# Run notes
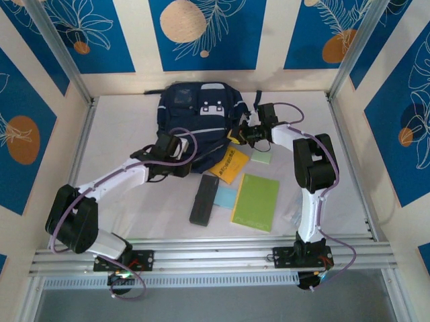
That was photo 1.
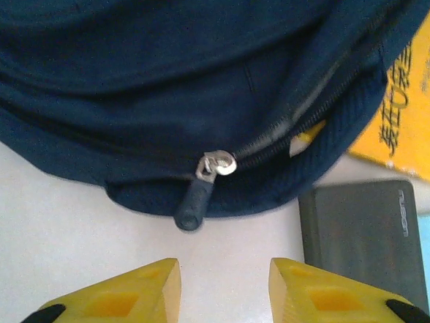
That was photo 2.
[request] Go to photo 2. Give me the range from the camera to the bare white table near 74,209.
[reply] 17 cm.
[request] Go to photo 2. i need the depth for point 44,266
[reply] 17 cm.
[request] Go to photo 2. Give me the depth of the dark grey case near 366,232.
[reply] 17 cm.
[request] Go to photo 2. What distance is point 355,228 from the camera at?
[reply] 17 cm.
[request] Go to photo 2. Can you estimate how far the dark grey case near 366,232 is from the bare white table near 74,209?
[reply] 18 cm.
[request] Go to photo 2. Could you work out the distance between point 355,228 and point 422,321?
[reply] 12 cm.
